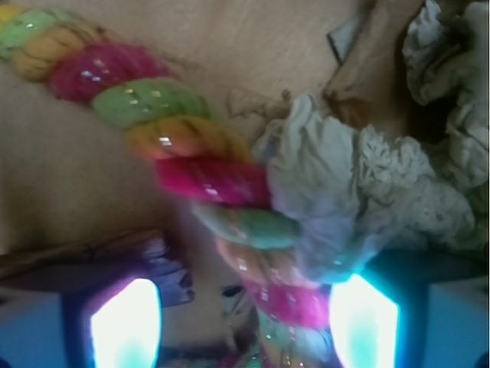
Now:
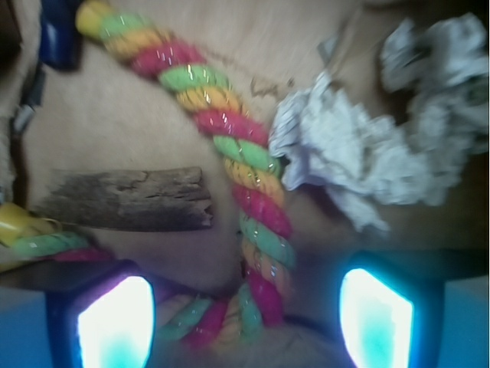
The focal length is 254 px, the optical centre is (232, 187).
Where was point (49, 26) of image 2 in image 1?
out of view
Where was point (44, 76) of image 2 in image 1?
out of view
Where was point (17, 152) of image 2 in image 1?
out of view
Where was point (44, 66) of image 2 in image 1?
out of view
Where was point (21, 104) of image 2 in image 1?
out of view
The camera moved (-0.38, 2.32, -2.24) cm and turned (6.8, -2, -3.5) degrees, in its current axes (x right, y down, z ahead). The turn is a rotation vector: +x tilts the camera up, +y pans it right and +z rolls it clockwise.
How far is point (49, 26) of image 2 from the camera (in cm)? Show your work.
Match in image 1: out of view, so can't triangulate
Depth ≈ 7.5 cm
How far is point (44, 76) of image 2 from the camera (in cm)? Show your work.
Match in image 1: out of view, so can't triangulate
Depth ≈ 8.9 cm
